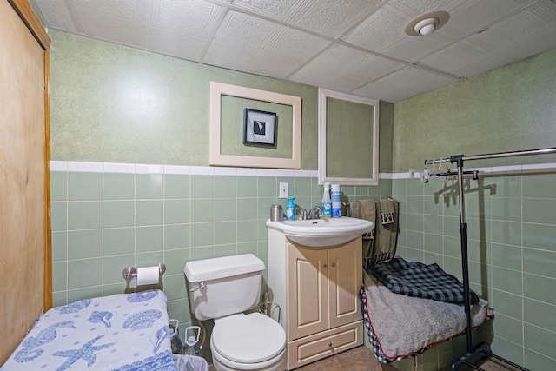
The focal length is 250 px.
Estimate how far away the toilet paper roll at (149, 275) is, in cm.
144.2
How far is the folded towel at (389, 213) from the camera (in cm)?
231.8
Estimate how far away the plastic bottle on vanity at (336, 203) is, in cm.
205.8
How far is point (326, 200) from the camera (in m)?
2.06
